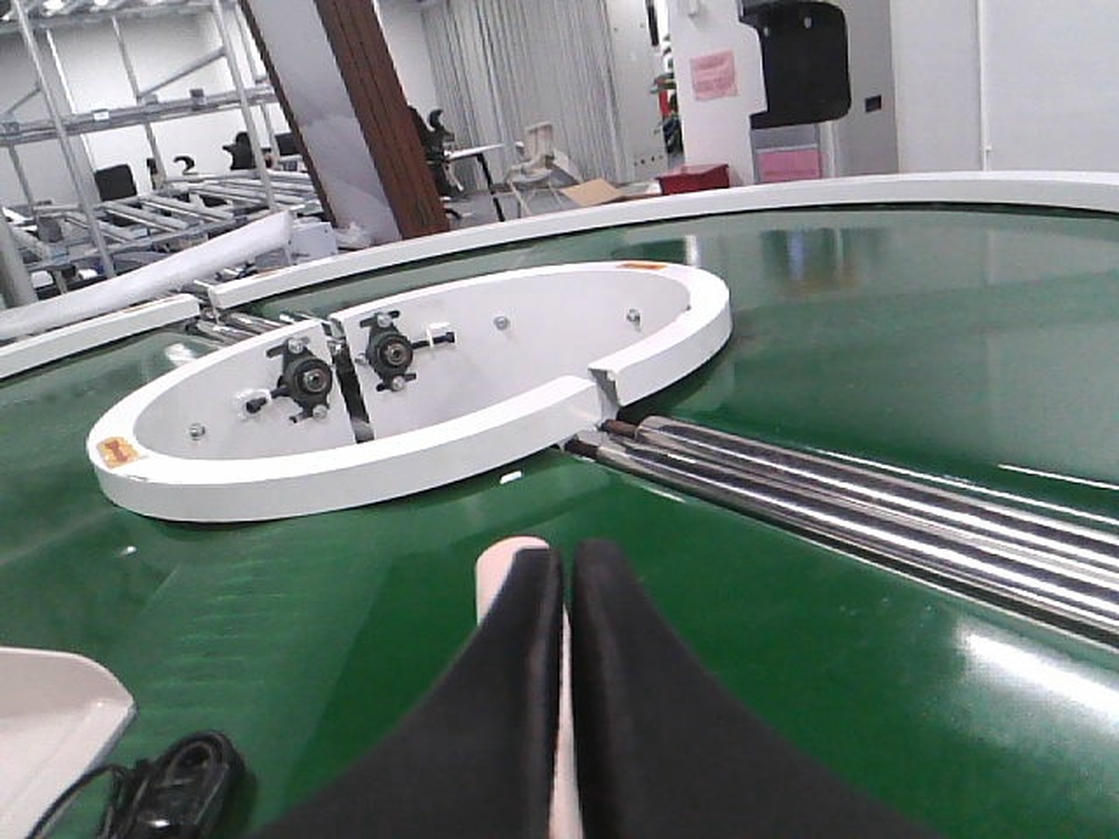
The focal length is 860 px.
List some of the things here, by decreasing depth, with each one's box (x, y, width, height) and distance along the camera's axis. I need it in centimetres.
- white curved panel: [87, 262, 644, 259], 115.5 cm
- silver metal rod: [635, 416, 484, 157], 46.9 cm
- white plastic tray: [0, 647, 135, 192], 44.4 cm
- silver metal rod: [596, 440, 523, 198], 38.9 cm

